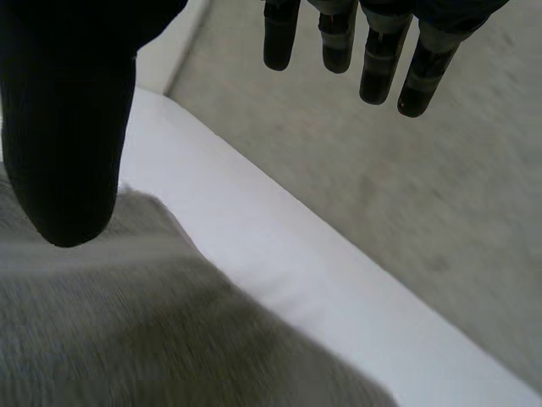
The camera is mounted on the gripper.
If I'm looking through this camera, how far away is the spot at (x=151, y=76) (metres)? 0.846m
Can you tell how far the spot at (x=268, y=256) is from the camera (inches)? 16.5in
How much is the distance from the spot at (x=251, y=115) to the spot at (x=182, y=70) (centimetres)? 27.0cm
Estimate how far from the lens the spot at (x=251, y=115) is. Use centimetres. 78.1cm
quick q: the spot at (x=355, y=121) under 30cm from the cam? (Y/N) N
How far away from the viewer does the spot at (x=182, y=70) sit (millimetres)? 895mm
